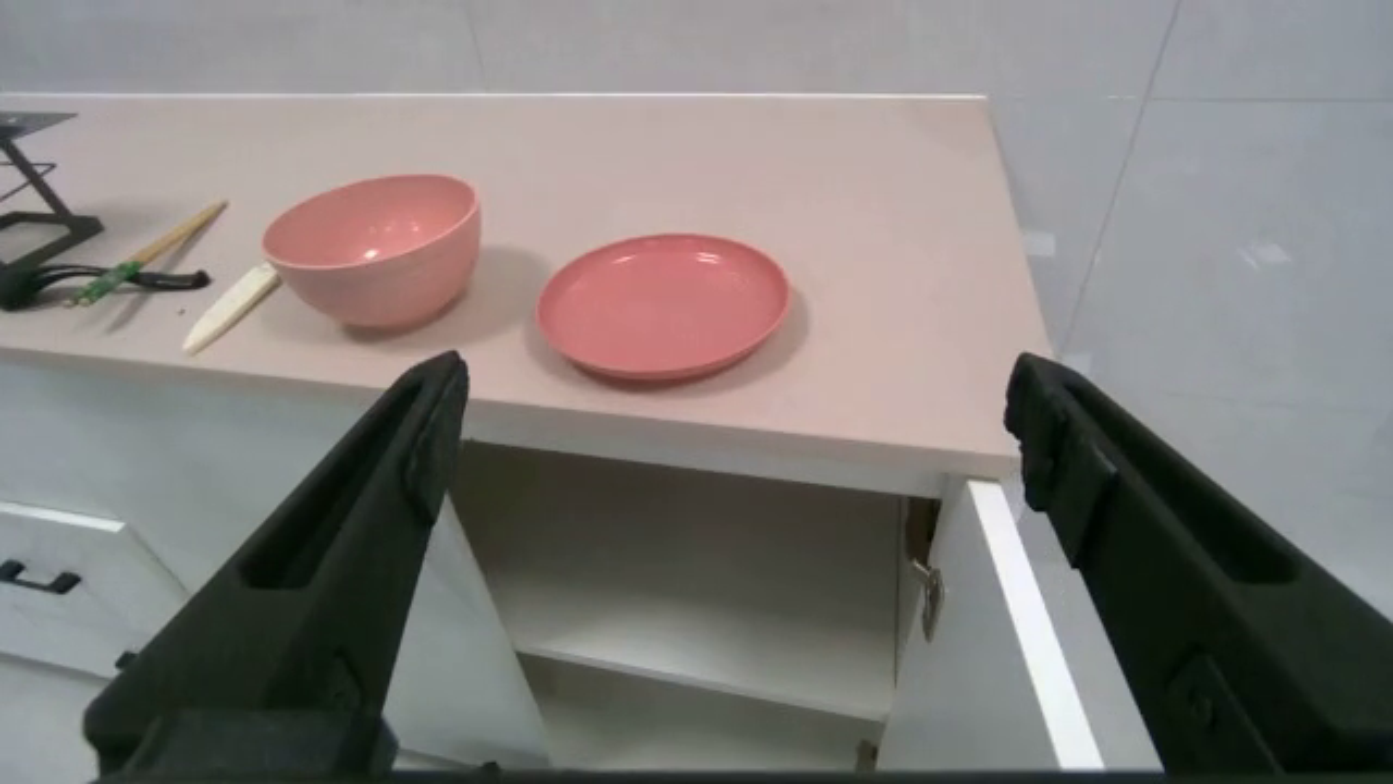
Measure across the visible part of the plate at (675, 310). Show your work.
Actual size ≈ 17.0 cm
Opposite edges: (536, 310), (789, 310)
Size in the image = 789 - 536 = 253 px
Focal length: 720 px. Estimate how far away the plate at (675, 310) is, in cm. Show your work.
Depth = focal length · actual size / size in the image = 720 · 17.0 / 253 = 48.4 cm
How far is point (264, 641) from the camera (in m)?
0.069
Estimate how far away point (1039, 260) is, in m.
0.918
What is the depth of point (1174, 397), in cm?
101.9
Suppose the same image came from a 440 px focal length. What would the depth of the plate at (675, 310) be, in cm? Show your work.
Depth = focal length · actual size / size in the image = 440 · 17.0 / 253 = 29.6 cm
